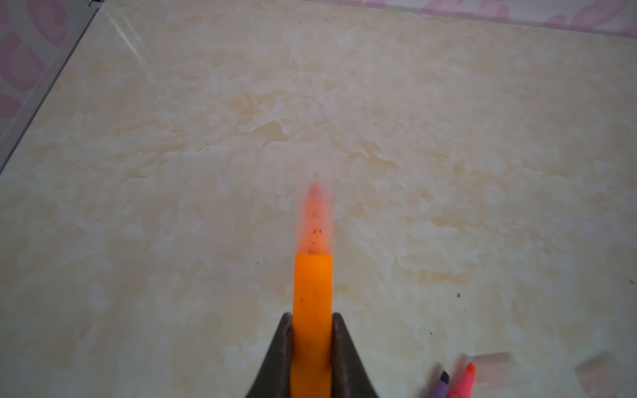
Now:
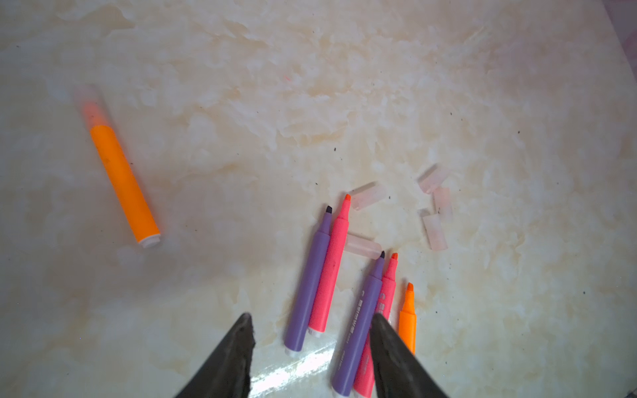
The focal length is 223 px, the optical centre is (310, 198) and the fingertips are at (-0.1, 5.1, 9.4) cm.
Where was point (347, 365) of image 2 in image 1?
out of view
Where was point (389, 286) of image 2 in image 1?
out of view
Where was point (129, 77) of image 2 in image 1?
[274, 182]
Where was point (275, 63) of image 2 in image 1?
[403, 186]
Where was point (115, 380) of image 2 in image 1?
out of view
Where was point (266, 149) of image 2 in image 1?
[380, 277]
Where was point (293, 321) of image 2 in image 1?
out of view
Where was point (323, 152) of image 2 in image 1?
[444, 295]
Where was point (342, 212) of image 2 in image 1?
[461, 387]
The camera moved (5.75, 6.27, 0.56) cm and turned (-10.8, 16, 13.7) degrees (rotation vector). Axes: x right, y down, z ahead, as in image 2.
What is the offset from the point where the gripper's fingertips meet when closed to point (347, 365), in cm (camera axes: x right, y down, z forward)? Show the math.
Match in image 1: out of view, so can't triangulate
Estimated depth ≈ 19.3 cm
Right of the camera ≈ 3.3 cm
Down from the camera ≈ 13.5 cm
Offset = (right, down, depth) - fingertips = (3.3, 13.5, 19.3) - (-0.1, 5.1, 9.4) = (3.4, 8.4, 9.9) cm
Between the fingers? no
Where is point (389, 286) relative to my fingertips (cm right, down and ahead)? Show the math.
Match in image 1: out of view, so can't triangulate
Estimated depth ≈ 21.3 cm
Right of the camera ≈ 7.6 cm
Down from the camera ≈ 7.8 cm
Offset = (right, down, depth) - fingertips = (7.6, 7.8, 21.3) - (-0.1, 5.1, 9.4) = (7.7, 2.7, 11.9) cm
Between the fingers? no
